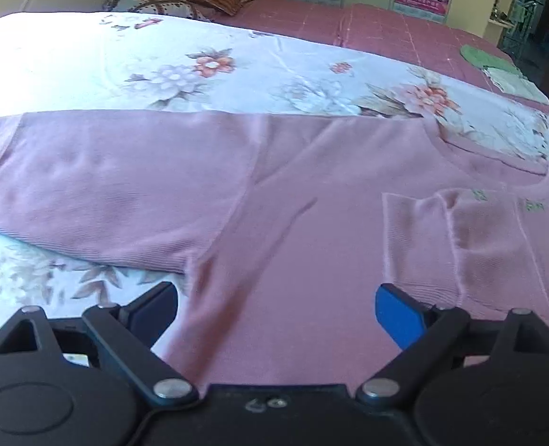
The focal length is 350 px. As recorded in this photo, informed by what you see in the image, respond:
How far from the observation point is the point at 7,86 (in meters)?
0.349

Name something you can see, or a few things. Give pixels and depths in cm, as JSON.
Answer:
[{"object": "floral bedsheet", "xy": [50, 72], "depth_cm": 37.6}, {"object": "pink ribbed knit sweater", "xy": [311, 224], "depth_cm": 25.6}]

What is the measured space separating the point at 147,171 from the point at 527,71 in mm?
4288

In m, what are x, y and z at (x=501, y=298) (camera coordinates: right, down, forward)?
(0.169, 0.059, 0.220)

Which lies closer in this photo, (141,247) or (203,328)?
(203,328)

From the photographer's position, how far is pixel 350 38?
1230 millimetres

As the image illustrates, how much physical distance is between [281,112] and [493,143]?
0.258 m

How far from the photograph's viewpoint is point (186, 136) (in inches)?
12.31

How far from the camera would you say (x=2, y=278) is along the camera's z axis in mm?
198

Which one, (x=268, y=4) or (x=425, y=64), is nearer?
(x=425, y=64)

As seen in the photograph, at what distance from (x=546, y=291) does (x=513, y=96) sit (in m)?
1.174

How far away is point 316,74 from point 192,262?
0.307 m

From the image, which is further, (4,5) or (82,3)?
(82,3)

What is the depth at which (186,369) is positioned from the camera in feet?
0.585

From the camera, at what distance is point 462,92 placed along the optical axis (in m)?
0.433

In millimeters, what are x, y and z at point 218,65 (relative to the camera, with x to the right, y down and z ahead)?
(-71, -198, 411)

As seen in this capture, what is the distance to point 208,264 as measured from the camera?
0.226 metres

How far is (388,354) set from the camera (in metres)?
0.194
